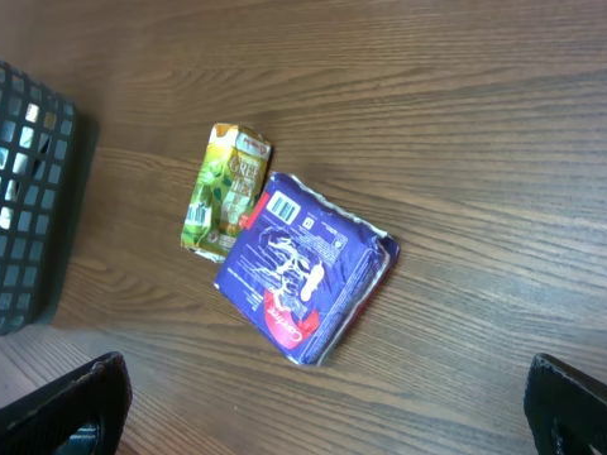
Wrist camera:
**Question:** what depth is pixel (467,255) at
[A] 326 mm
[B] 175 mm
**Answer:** A

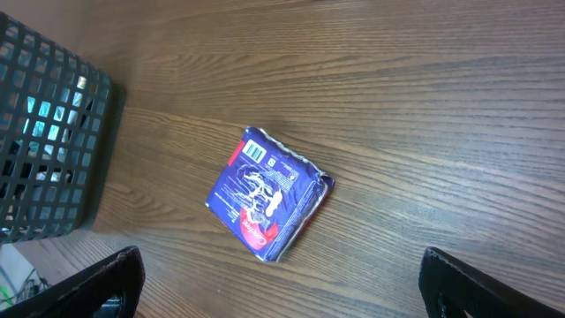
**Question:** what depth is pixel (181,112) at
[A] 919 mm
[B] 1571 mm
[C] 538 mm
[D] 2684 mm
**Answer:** C

